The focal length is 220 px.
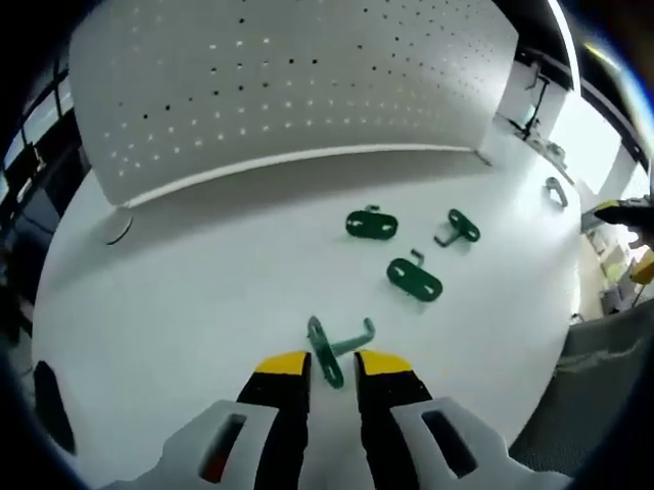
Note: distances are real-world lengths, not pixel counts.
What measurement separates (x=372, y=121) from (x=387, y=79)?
0.068 meters

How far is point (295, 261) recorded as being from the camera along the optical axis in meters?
0.164

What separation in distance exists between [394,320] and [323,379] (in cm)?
6.4

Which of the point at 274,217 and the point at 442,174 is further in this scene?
the point at 442,174

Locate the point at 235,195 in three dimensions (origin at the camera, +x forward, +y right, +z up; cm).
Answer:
(20.5, -9.8, 5.6)

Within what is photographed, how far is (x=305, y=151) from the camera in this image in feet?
0.842

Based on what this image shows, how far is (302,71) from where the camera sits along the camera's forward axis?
6.71 inches

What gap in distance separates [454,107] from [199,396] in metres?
0.497

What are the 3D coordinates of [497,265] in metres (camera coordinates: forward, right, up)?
(0.185, 0.181, -0.018)

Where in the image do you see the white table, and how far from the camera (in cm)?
(204,276), 14.7 cm

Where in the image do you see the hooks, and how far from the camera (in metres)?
(406, 264), 0.148 metres

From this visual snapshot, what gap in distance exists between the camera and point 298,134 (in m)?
0.233

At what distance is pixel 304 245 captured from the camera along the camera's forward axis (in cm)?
17.5

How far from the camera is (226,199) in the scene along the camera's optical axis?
0.658 feet

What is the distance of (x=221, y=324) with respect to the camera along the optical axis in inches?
5.00

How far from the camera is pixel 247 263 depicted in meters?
0.158

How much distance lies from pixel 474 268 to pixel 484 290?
0.025 metres

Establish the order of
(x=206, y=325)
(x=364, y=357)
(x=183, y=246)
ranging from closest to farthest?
(x=364, y=357) → (x=206, y=325) → (x=183, y=246)

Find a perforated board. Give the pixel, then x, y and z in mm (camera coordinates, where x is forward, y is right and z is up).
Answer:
(286, 82), at (174, -45, 175)

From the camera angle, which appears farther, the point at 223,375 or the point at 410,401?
the point at 223,375
